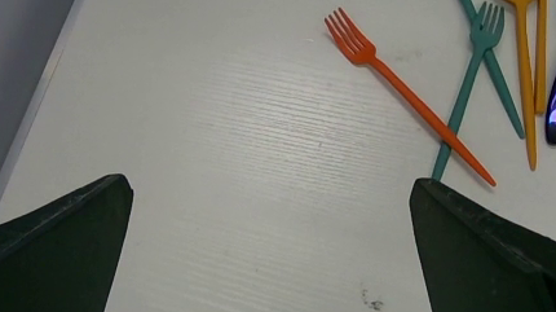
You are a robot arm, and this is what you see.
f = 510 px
<question>If this photo were mirrored horizontally, which would appear on the left, the teal fork near (x=488, y=27) or the orange fork near (x=358, y=49)?</question>
<answer>the teal fork</answer>
<question>If an outpainting tool extended the scene outward past the orange fork near (x=358, y=49), away from the teal fork near (x=488, y=27), which border would grow, left or right?</question>
<answer>left</answer>
